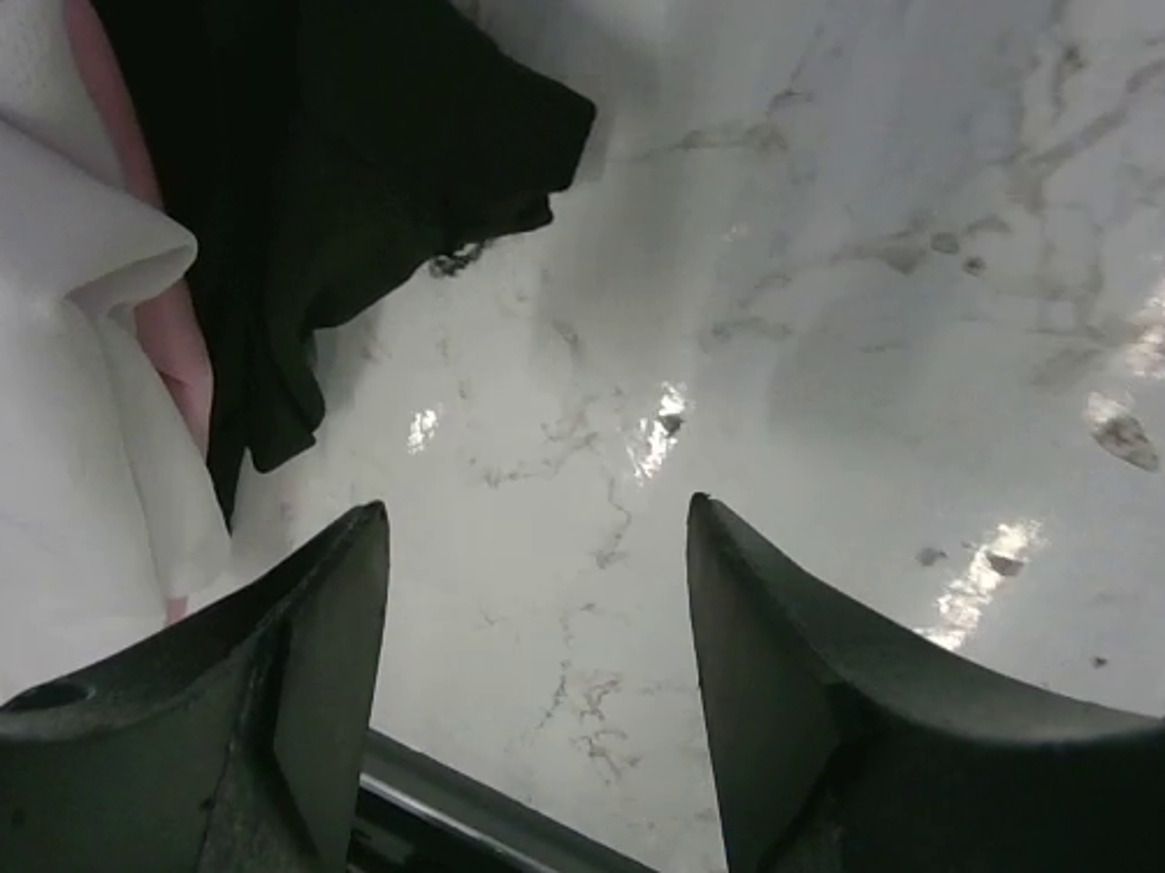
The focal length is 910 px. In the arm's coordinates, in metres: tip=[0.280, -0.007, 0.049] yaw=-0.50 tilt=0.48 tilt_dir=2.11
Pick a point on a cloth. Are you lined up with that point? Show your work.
Cloth: pixel (3, 502)
Going straight down, the gripper lands at: (617, 400)
Error right in the image ≈ -0.085 m
Error up in the image ≈ 0.001 m
Image right, in the arm's axes = (cos(yaw), sin(yaw)) = (cos(-0.50), sin(-0.50)) = (0.878, -0.479)
Image up, in the arm's axes = (-sin(yaw), cos(yaw)) = (0.479, 0.878)
Move = error right × image right + error up × image up = -0.085 × (0.878, -0.479) + 0.001 × (0.479, 0.878) = (-0.074, 0.042) m
Goal = tip + move = (0.280, -0.007) + (-0.074, 0.042) = (0.206, 0.035) m
Distance to move = √((-0.074)² + 0.042²) = 0.085 m
Lined up (within 0.02 m)? 0.085 ≥ 0.02, so no
